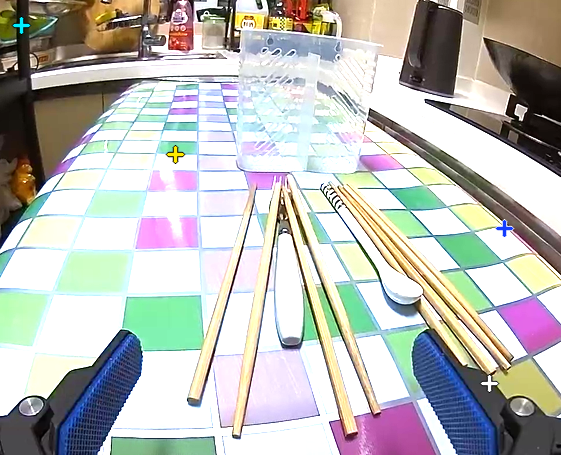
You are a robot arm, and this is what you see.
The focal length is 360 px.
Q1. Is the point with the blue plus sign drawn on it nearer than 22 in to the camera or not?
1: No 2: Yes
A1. 2

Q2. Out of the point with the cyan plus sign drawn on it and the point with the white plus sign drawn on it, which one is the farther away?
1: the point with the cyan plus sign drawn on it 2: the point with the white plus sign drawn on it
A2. 1

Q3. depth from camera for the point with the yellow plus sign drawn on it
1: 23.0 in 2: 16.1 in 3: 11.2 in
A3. 2

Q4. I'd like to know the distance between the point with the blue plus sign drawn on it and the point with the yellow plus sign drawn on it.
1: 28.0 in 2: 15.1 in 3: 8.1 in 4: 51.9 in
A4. 2

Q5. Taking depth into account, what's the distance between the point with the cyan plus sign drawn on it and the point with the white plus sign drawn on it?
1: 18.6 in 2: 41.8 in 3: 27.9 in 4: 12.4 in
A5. 2

